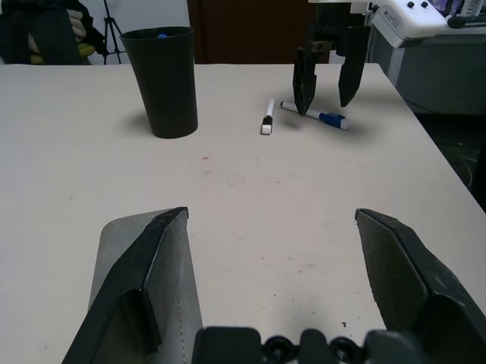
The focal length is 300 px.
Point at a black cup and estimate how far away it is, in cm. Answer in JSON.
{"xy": [162, 61], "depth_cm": 30.3}
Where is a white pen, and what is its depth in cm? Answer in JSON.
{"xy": [331, 119], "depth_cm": 36.4}
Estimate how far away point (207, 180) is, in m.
0.286
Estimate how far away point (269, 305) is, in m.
0.175
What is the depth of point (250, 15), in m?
1.680
